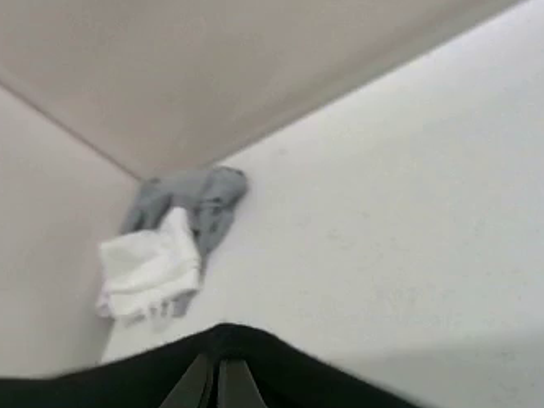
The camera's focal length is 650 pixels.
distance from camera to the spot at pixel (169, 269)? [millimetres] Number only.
824
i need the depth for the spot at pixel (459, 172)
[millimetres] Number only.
584
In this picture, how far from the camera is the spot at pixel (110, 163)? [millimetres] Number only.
1106
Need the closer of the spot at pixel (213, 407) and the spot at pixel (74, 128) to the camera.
spot at pixel (213, 407)
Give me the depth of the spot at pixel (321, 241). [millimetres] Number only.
674
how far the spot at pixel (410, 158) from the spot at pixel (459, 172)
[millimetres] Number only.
69
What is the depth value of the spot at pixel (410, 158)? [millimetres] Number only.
643
